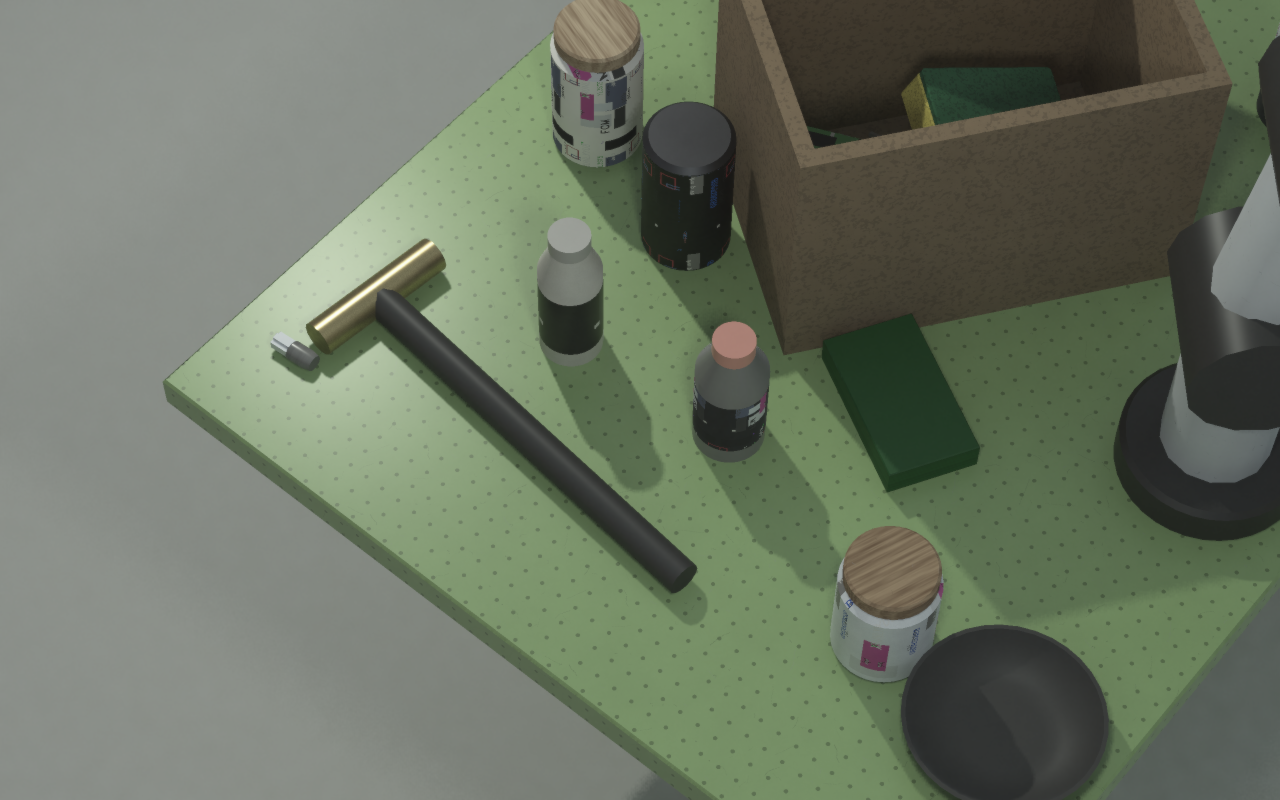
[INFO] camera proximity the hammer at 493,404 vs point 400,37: the hammer at 493,404
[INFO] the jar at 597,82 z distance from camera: 2.10 meters
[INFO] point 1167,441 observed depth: 2.01 meters
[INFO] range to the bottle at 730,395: 1.98 meters
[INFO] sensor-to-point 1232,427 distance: 1.91 meters
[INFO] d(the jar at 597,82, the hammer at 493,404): 0.25 meters
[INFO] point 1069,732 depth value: 1.93 meters
